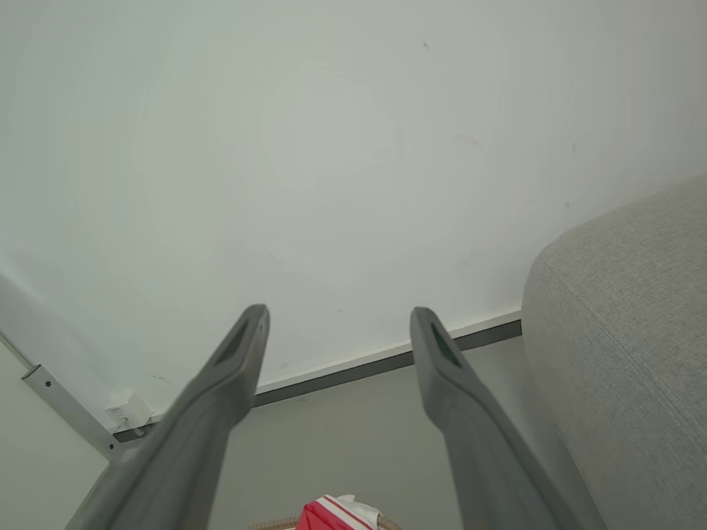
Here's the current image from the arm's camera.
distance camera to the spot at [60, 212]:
73.3cm
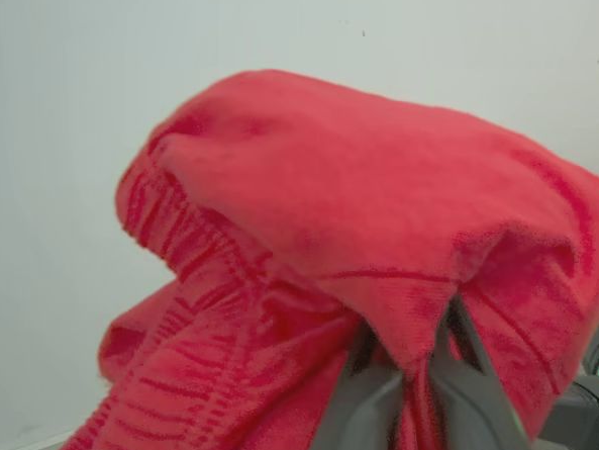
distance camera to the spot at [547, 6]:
82.7cm
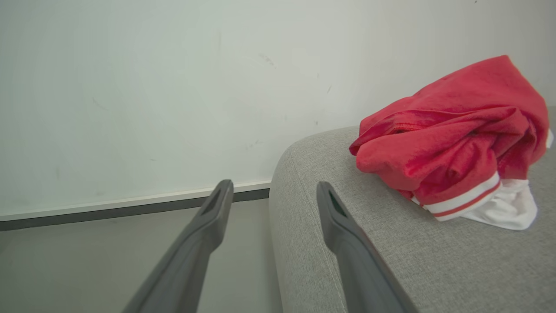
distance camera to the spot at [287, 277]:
23.8cm
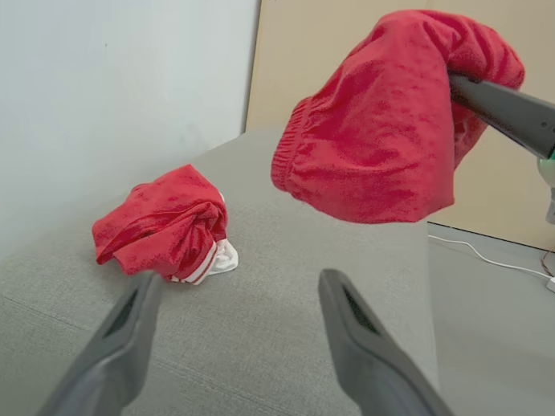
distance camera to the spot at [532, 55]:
140.1cm
